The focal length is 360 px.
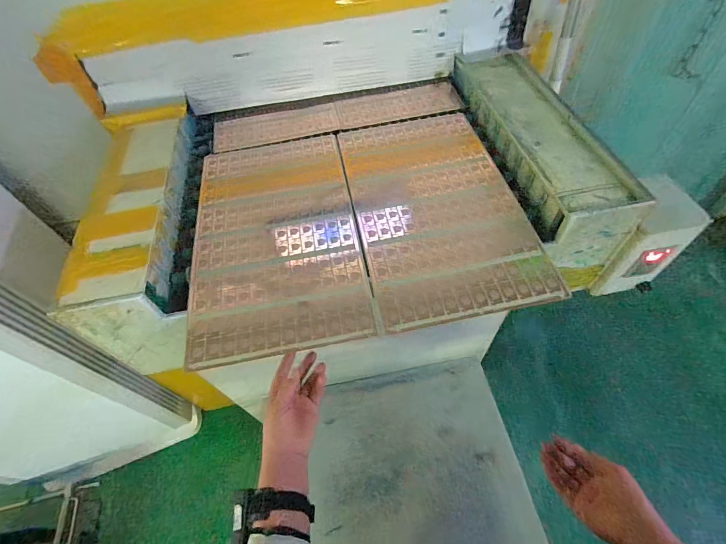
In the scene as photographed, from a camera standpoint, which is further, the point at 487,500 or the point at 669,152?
the point at 669,152

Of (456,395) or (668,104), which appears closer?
(456,395)

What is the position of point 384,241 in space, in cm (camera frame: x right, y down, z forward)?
(4.0, -5.6, 67.1)

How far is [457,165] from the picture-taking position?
770mm

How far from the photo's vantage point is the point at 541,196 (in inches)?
27.00

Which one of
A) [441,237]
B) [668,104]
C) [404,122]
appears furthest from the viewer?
[668,104]

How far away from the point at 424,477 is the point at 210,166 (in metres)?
0.90

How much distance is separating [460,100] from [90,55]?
34.47 inches

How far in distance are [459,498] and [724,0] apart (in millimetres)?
1513

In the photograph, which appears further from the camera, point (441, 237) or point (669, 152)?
point (669, 152)

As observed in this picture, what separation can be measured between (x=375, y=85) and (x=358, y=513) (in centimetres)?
108.5

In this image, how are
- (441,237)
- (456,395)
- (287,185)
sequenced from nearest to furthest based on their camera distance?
(441,237) < (287,185) < (456,395)

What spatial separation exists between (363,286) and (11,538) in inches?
73.25

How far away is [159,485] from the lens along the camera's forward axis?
140.0 cm

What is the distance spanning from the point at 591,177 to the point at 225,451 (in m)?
1.61

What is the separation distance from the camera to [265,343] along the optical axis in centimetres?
58.0

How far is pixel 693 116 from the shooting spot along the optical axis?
118.2cm

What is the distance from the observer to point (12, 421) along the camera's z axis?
1.16m

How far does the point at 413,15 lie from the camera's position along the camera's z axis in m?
0.88

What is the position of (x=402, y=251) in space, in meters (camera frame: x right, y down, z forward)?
(0.071, -0.037, 0.653)

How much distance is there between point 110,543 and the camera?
1.27 metres

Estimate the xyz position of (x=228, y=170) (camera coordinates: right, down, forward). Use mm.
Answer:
(-307, -232, 830)

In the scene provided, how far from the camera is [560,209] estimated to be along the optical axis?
25.10 inches
